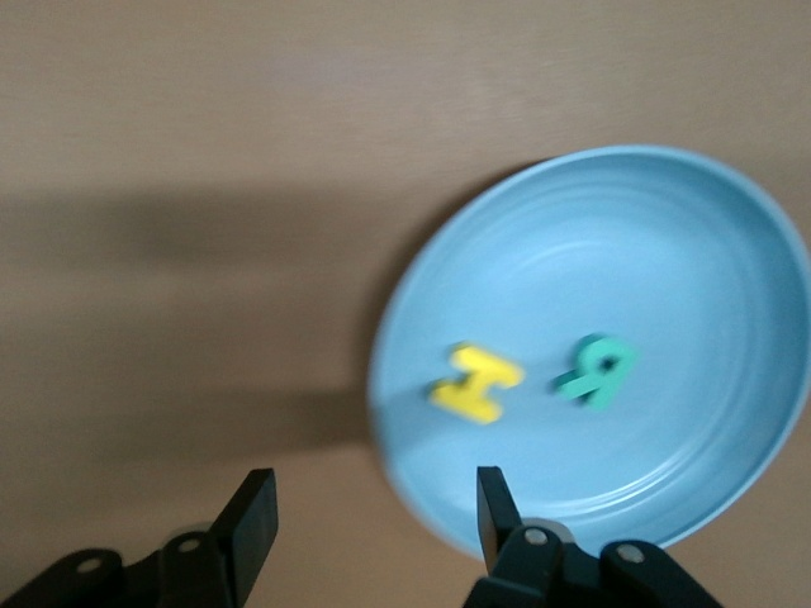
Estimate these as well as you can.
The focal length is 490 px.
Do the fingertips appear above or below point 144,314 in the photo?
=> The fingertips appear below point 144,314 in the photo.
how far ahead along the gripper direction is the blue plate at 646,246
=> Around 6.0cm forward.
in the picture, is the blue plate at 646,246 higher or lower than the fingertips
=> The blue plate at 646,246 is higher in the picture.
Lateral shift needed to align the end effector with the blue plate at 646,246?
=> My estimate is 11.7cm right.
